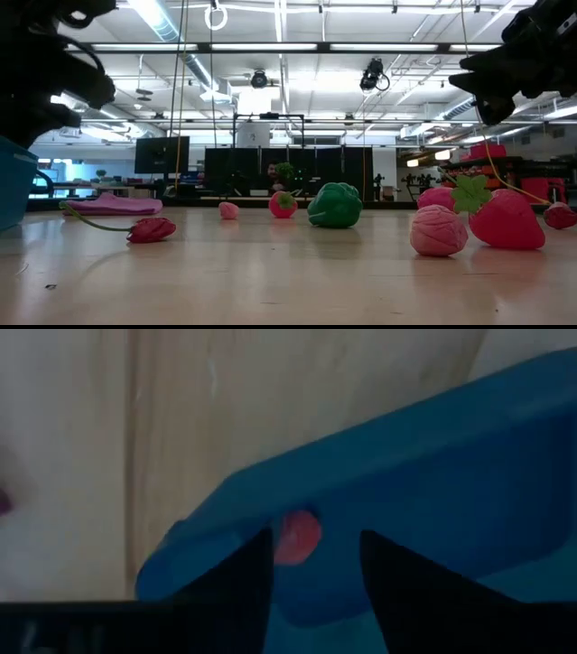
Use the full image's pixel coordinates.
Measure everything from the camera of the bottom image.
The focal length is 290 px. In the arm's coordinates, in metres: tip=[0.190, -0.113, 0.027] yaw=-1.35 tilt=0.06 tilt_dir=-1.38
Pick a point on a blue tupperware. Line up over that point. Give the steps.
Blue tupperware: at (424, 472)
Spot straight below the gripper: (308, 510)
Gap right in the image ≈ 0.058 m
Gap up in the image ≈ 0.016 m
Image right, in the arm's axes = (cos(yaw), sin(yaw)) = (cos(-1.35), sin(-1.35)) = (0.219, -0.976)
Image up, in the arm's axes = (-sin(yaw), cos(yaw)) = (0.976, 0.219)
Move = gap right * image right + gap up * image up = 0.058 * (0.219, -0.976) + 0.016 * (0.976, 0.219) = (0.028, -0.053) m
New position = tip + move = (0.190, -0.113) + (0.028, -0.053) = (0.218, -0.166) m
Length of the move = sqrt(0.028^2 + (-0.053)^2) = 0.060 m
Already lined up (within 0.02 m)? 0.060 >= 0.02, so no
